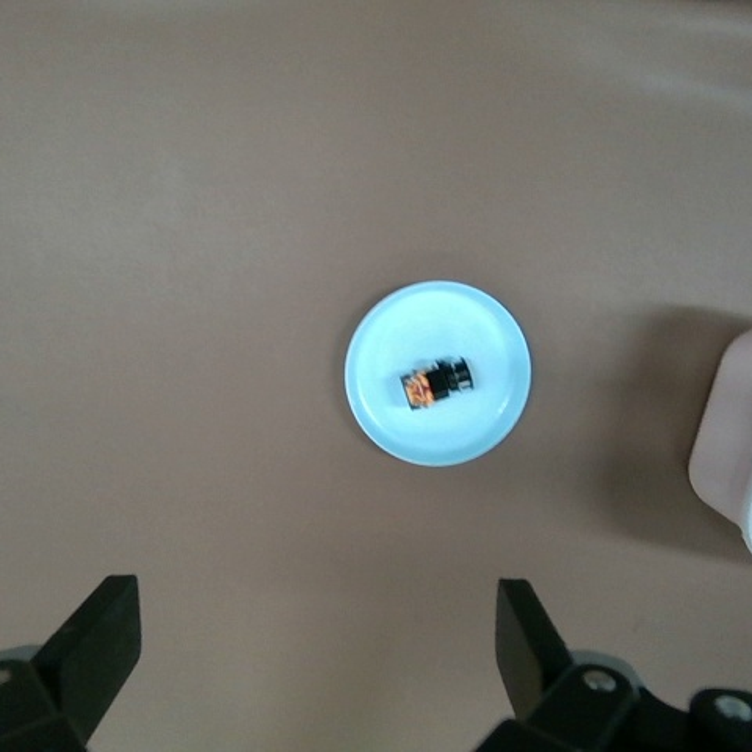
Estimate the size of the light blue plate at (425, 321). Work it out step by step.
True size ~ 18.7 cm
Edge pixels: (345, 373), (530, 373)
Size in the image = 530 - 345 = 185 px
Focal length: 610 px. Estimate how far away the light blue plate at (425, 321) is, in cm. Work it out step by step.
Distance from the camera = focal length * true size / size in the image = 610 * 18.7 / 185 = 61.7 cm
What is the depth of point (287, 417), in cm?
63.2
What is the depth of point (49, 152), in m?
0.59
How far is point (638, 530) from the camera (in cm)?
65.8
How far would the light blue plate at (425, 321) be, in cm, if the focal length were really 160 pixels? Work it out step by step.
Distance from the camera = focal length * true size / size in the image = 160 * 18.7 / 185 = 16.2 cm
